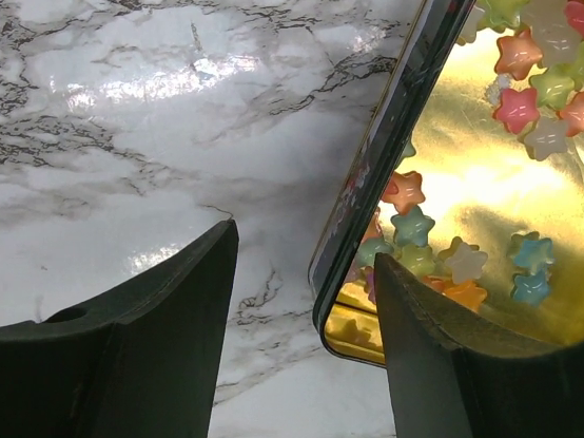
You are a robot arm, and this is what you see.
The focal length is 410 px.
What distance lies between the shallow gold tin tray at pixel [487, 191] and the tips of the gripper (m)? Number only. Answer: 0.106
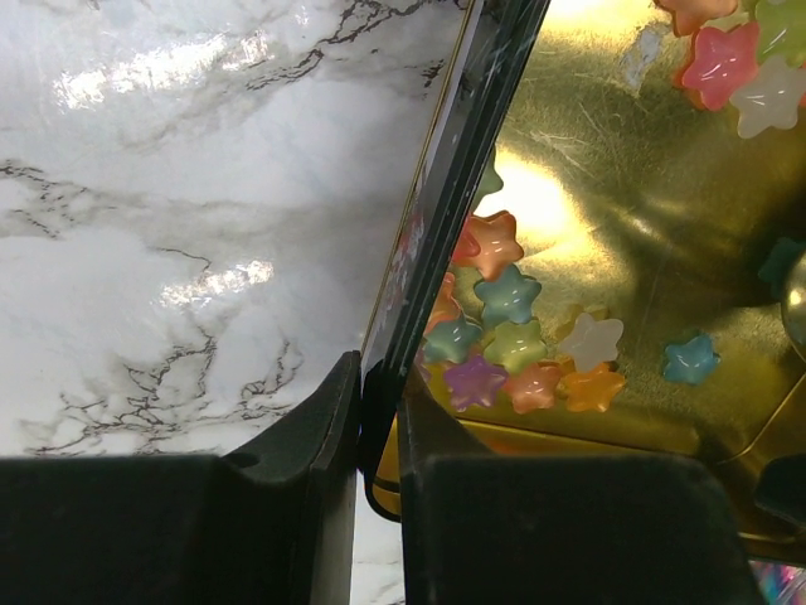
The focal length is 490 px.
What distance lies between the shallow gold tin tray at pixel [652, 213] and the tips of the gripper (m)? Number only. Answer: 0.096
